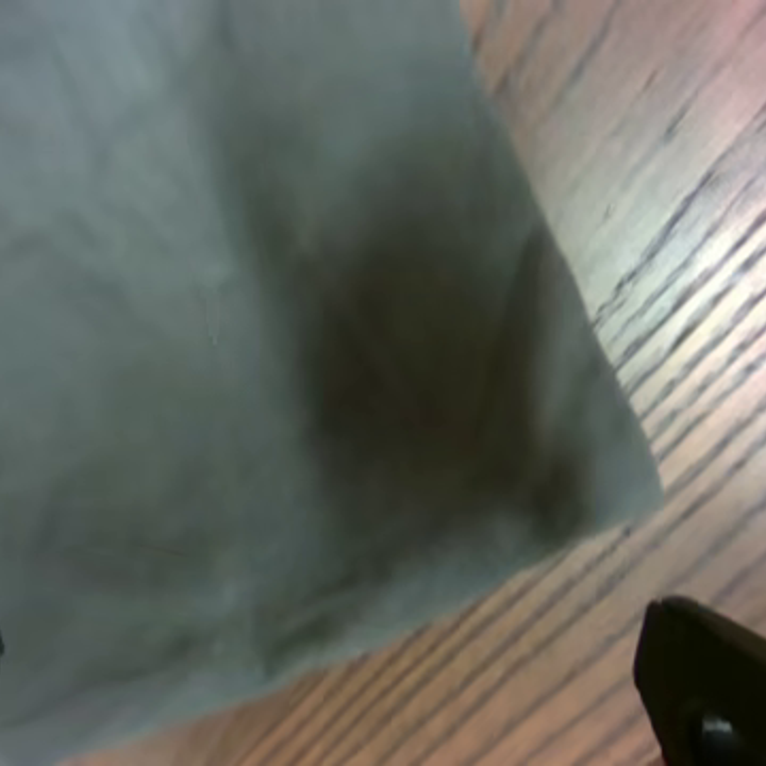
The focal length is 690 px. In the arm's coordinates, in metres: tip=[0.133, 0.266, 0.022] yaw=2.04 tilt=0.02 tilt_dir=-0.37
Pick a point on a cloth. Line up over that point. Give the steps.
Cloth: at (122, 354)
Going straight down, the gripper lands at: (320, 496)
Error right in the picture ≈ -0.032 m
Error up in the picture ≈ 0.027 m
Picture right, in the arm's axes = (cos(yaw), sin(yaw)) = (cos(2.04), sin(2.04)) = (-0.452, 0.892)
Picture up, in the arm's axes = (-sin(yaw), cos(yaw)) = (-0.892, -0.452)
Move = error right * picture right + error up * picture up = -0.032 * (-0.452, 0.892) + 0.027 * (-0.892, -0.452) = (-0.010, -0.041) m
Goal = tip + move = (0.133, 0.266) + (-0.010, -0.041) = (0.123, 0.225) m
Distance to move = sqrt((-0.010)^2 + (-0.041)^2) = 0.042 m
Lined up already (within 0.02 m)? 0.042 >= 0.02, so no
